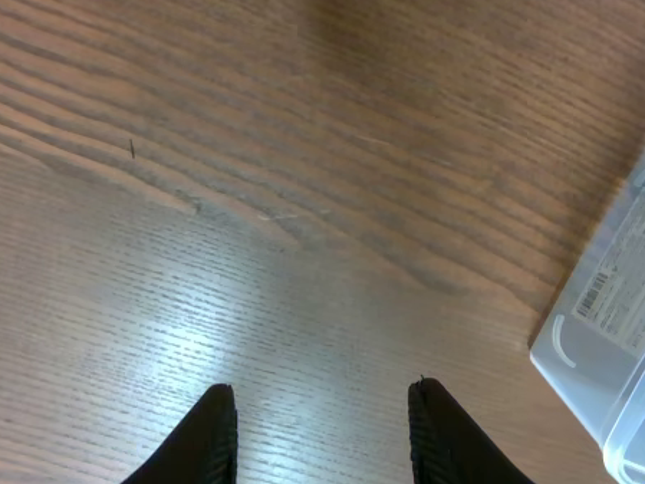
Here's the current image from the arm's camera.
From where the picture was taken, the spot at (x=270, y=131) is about 0.253 m away.
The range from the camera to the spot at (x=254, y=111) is 0.250 m.
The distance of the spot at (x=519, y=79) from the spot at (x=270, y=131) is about 0.142 m.
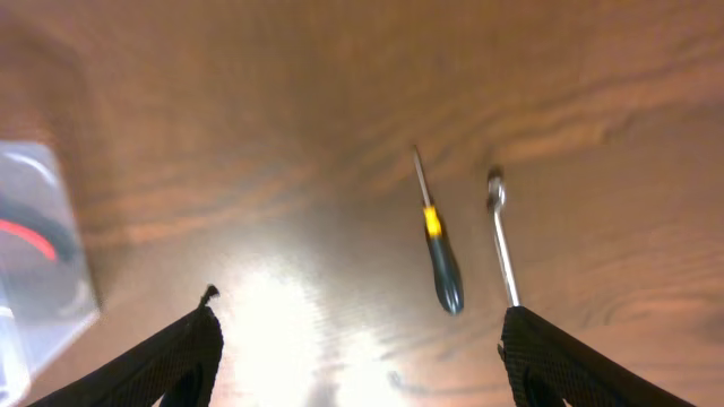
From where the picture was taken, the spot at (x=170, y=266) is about 0.331 m away.
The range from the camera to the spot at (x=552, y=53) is 0.295 m.
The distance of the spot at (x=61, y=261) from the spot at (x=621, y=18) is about 0.519 m.
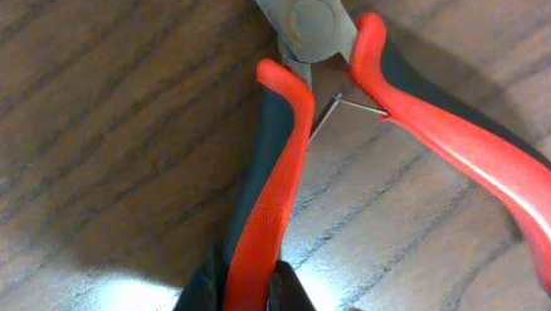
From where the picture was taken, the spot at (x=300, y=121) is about 0.084 m away.
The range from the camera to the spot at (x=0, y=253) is 0.086 m.
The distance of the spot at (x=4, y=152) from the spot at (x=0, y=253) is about 0.024 m.
